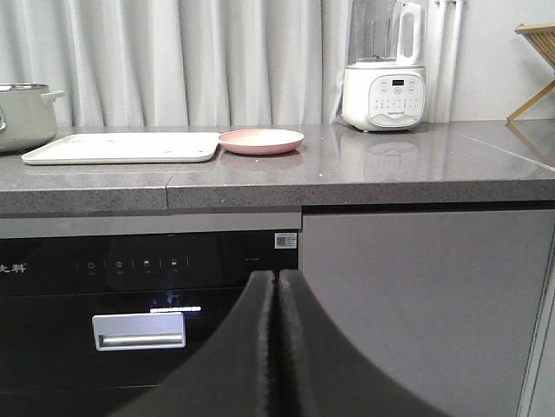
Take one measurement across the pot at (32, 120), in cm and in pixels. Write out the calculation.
Real size ≈ 14.0 cm
Opposite edges: (32, 83), (32, 147)
Size in the image = 147 - 83 = 64 px
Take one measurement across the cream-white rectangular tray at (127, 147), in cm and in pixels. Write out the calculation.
Real size ≈ 40.6 cm
Opposite edges: (34, 149), (217, 146)
Size in the image = √((217 - 34)² + (149 - 146)²) = 183 px
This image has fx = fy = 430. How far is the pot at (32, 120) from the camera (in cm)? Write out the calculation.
Depth = focal length × real size / size in the image = 430 × 14.0 / 64 = 94.1 cm
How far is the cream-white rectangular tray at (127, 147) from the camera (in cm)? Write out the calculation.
Depth = focal length × real size / size in the image = 430 × 40.6 / 183 = 95.4 cm
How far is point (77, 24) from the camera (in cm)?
122.0
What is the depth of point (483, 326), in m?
0.842
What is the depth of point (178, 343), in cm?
82.4
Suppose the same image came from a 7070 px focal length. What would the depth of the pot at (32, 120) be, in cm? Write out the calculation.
Depth = focal length × real size / size in the image = 7070 × 14.0 / 64 = 1546.6 cm
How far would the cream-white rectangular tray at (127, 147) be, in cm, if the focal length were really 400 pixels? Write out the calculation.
Depth = focal length × real size / size in the image = 400 × 40.6 / 183 = 88.7 cm
